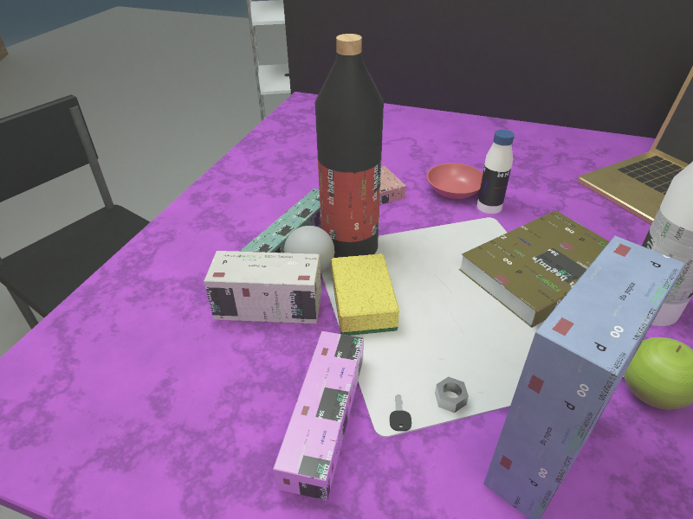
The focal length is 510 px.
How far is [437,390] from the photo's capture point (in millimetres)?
564

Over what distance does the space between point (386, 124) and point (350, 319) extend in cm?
63.3

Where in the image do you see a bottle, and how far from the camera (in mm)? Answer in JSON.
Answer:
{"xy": [496, 173], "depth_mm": 812}

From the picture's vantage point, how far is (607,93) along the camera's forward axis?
3.439 feet

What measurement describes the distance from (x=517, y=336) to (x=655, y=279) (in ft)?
0.87

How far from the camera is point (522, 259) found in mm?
716

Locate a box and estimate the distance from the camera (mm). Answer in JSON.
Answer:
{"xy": [577, 371], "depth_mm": 347}

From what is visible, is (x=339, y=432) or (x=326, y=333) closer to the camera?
(x=339, y=432)

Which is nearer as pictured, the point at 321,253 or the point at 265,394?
the point at 265,394

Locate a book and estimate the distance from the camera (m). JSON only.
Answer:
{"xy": [534, 265], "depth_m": 0.707}

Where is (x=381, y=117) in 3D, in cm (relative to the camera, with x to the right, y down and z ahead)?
(4.5, -18.1, 64.1)

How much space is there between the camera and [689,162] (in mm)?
942

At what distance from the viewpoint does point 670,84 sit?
100.0cm

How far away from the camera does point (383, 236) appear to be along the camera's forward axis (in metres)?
0.81

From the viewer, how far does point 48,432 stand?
1.804ft

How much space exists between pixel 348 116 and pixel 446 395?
0.35 metres

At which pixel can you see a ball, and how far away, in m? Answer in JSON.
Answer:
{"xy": [311, 244], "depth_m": 0.691}

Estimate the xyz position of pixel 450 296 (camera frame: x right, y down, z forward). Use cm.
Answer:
(14.5, 5.1, 70.4)

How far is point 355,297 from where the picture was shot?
64.9cm

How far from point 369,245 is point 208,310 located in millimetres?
249

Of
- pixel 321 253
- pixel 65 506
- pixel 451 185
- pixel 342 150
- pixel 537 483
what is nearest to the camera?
pixel 537 483
